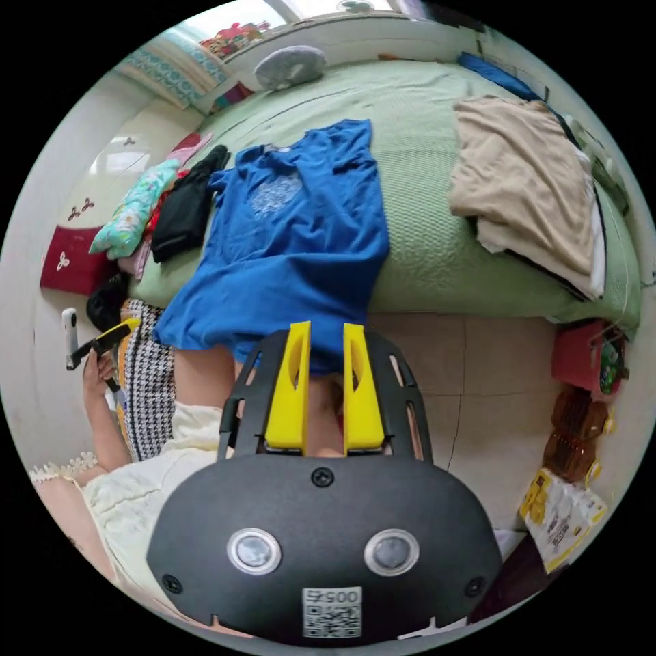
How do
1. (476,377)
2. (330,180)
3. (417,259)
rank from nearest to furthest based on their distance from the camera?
(417,259) → (330,180) → (476,377)

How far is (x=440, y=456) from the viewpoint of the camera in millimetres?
594

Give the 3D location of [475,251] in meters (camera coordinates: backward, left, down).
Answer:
(-0.216, -0.211, -0.116)

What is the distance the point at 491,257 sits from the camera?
0.208m

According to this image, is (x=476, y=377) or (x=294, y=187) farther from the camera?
(x=476, y=377)

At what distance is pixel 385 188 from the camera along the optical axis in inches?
10.01

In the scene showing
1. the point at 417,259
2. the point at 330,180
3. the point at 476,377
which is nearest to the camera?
the point at 417,259

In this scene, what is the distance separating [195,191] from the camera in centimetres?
38.4

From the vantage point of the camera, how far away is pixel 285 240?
0.315m

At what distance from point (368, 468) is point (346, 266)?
25.0 cm

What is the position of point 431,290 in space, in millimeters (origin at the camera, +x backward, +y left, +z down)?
(-271, -159, -63)

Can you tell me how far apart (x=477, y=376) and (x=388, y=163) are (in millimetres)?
732

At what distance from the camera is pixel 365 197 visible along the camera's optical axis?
26.9cm

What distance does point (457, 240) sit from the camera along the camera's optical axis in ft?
0.727

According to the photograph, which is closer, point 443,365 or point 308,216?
point 308,216

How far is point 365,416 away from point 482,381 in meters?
0.773

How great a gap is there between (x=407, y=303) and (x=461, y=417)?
0.600m

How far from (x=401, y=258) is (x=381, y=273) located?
0.127ft

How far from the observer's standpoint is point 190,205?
38.6 cm

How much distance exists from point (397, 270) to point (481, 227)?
136 millimetres

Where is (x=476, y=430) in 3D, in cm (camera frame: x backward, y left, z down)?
(-55.6, -57.6, 39.2)

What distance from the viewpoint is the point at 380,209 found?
0.256 metres

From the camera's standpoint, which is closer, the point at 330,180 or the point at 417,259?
the point at 417,259
